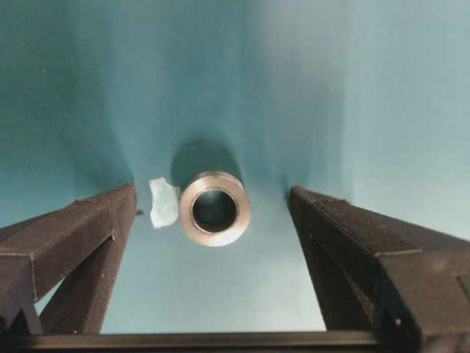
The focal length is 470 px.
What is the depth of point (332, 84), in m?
0.17
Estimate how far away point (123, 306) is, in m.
0.18
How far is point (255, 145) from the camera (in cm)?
16.7
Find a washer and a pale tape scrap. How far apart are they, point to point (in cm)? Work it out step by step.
Washer: at (214, 208), depth ≈ 16.9 cm
Pale tape scrap: at (163, 202), depth ≈ 16.9 cm
Gap in the image plane ≈ 1.9 cm
Depth gap = 16.9 − 16.9 = 0.0 cm
Straight-line distance = √(gap in the image plane² + depth gap²) = √(1.9² + 0.0²) = 1.9 cm
